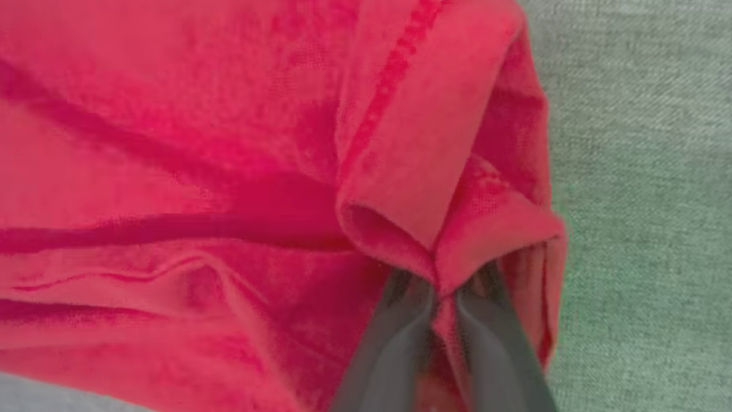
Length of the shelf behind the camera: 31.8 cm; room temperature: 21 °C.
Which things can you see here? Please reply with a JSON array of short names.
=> ["red cloth", "gripper fingers", "grey-green woven surface"]
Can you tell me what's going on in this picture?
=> Two dark gripper fingers are at a bunched-up edge of a red cloth lying on a grey-green woven surface.
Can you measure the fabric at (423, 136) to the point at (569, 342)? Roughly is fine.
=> About 6 cm
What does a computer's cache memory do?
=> It keeps frequently used data close to the processor so it can be fetched quickly.
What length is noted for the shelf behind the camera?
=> The shelf behind the camera is noted as 31.8 cm long.
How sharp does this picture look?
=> Rather soft and slightly blurry
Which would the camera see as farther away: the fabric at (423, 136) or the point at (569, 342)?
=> The point at (569, 342)
